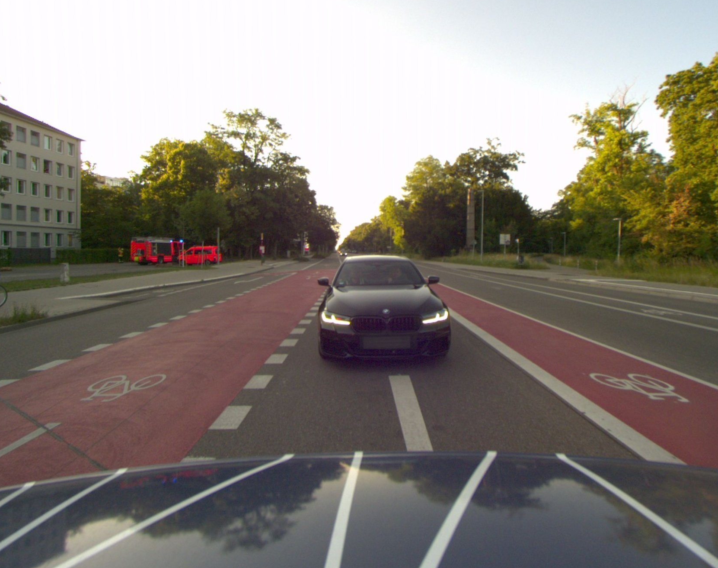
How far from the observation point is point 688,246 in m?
28.8

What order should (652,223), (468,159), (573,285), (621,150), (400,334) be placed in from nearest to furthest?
(400,334) < (573,285) < (652,223) < (621,150) < (468,159)

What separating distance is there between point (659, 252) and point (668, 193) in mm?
4855

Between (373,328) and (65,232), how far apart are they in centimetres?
6436

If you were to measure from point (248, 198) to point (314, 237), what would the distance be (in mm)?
28362

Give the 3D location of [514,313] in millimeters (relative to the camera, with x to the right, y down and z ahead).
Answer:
(4225, 773, 10798)

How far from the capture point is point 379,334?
197 inches

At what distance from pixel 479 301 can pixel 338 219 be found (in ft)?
221

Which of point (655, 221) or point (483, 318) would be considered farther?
point (655, 221)

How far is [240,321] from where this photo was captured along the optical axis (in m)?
9.69

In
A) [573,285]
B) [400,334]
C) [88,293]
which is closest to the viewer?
[400,334]

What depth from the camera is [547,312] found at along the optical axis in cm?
1077

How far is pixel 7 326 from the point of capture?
8.89m

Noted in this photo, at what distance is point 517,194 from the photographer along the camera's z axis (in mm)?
63232

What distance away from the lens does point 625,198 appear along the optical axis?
33.9 metres

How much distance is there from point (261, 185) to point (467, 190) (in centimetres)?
3545

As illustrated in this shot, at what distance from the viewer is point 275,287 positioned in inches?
713

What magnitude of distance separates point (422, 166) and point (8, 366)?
7499 centimetres

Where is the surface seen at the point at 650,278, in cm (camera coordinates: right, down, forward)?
(1631, -35, 2211)

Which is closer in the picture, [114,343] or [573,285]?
[114,343]

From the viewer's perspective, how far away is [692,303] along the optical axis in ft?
44.9

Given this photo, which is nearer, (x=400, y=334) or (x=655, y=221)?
(x=400, y=334)

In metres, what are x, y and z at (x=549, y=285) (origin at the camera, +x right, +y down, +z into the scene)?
(9.81, 0.03, 20.40)
